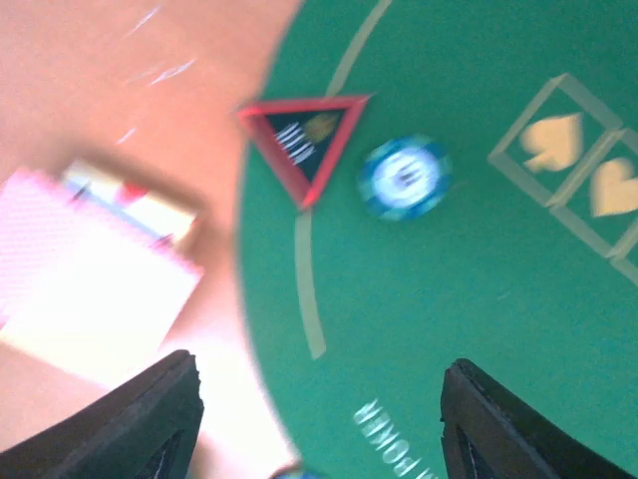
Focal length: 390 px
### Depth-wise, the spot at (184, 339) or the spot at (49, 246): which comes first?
spot at (49, 246)

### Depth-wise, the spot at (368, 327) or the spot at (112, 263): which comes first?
spot at (112, 263)

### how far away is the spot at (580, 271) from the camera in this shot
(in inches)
8.4

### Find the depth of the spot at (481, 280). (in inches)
8.4

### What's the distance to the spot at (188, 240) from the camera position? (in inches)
7.8

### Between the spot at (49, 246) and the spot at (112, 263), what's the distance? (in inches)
1.1

